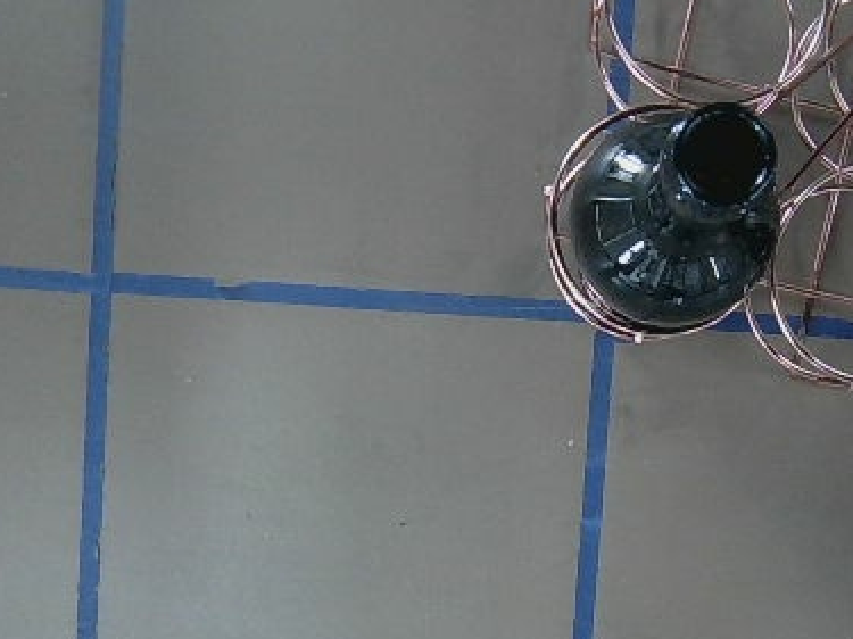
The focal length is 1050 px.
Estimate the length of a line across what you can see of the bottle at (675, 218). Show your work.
Physical size: about 6.8 cm
Edges: (572, 222), (776, 215)
Apparent size = sqrt((776 - 572)^2 + (222 - 215)^2) = 204 px
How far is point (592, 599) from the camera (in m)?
0.524
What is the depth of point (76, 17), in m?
0.499
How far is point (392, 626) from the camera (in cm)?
52.4
